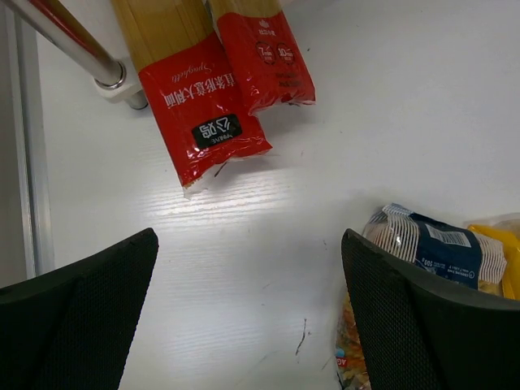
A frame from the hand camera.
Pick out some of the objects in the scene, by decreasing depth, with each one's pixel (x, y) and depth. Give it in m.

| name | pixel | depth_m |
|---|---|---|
| yellow plastic bag | [510, 282] | 0.323 |
| red spaghetti package | [193, 95] | 0.268 |
| red spaghetti package | [268, 65] | 0.253 |
| metal rod | [49, 18] | 0.199 |

